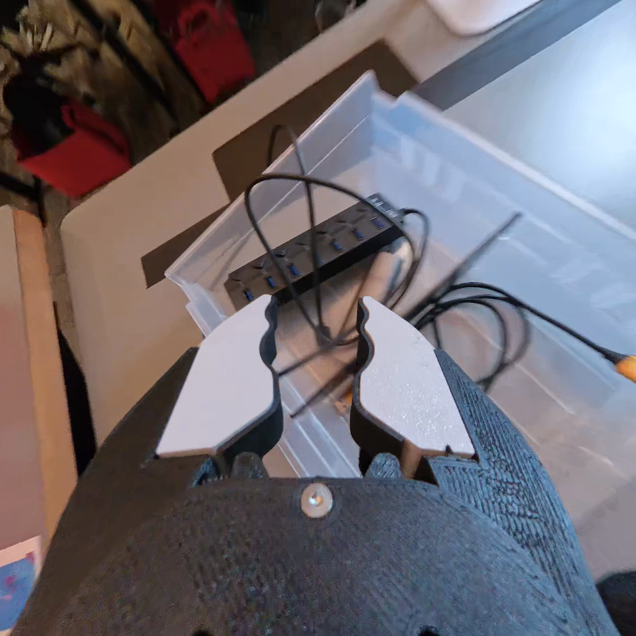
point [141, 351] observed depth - 0.328 m
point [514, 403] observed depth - 0.215 m
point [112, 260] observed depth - 0.370 m
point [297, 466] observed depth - 0.174 m
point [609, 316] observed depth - 0.177 m
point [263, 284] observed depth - 0.236 m
